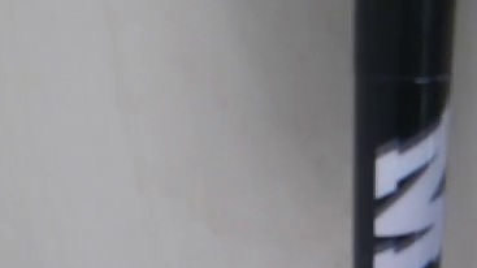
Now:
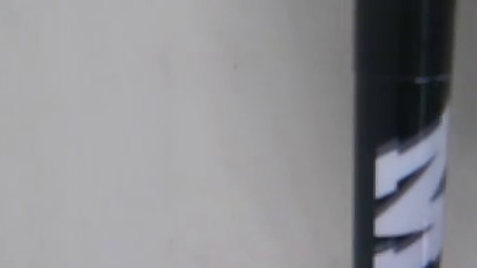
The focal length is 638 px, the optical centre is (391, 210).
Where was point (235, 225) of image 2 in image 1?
[209, 136]
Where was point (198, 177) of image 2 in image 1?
[158, 85]
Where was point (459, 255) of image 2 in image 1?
[463, 131]
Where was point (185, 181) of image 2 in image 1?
[144, 92]
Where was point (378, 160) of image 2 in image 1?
moved
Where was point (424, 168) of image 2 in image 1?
moved
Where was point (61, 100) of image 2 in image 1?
out of view
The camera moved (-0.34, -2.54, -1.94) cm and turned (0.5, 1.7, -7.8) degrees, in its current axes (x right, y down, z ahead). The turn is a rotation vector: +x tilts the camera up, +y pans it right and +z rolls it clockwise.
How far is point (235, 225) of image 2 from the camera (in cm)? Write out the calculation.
Same point in image 1: (209, 136)
Lens distortion: small
With the camera's turn undone = (209, 136) rotated by (-0.5, -1.7, 7.8) degrees = (200, 116)
Parallax in y = 116 − 225 = -109 px
Pixels from centre = 116 − 210 = -94 px
Depth = (focal length × move down − pixels from centre × move ahead) / parallax = (638 × (-2.54) − (-94) × (-1.94)) / (-109) = (-1620.52 − 182.36) / (-109) = -1802.88 / (-109) = 16.5 cm
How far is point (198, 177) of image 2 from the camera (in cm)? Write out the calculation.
Same point in image 1: (158, 85)
Lens distortion: small
With the camera's turn undone = (158, 85) rotated by (-0.5, -1.7, 7.8) degrees = (156, 57)
Parallax in y = 57 − 177 = -120 px
Pixels from centre = 57 − 210 = -153 px
Depth = (focal length × move down − pixels from centre × move ahead) / parallax = (638 × (-2.54) − (-153) × (-1.94)) / (-120) = (-1620.52 − 296.82) / (-120) = -1917.34 / (-120) = 16.0 cm
